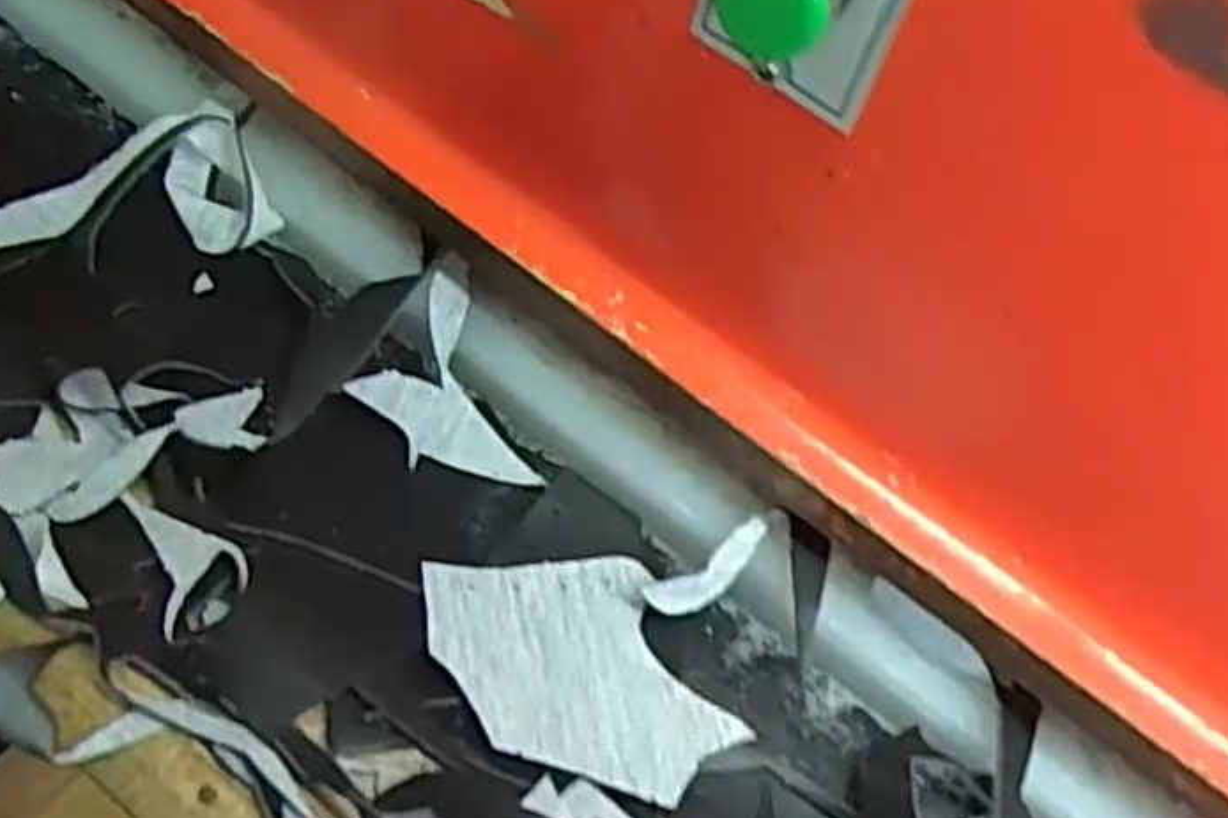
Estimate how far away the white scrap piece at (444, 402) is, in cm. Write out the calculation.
Edges: (435, 262), (520, 487)
Actual span ≈ 10.9 cm
Apparent span = √((520 − 435)² + (487 − 262)²) = 241 px
Focal length ≈ 1140 px
Depth = focal length × actual span / apparent span = 1140 × 10.9 / 241 = 51.6 cm
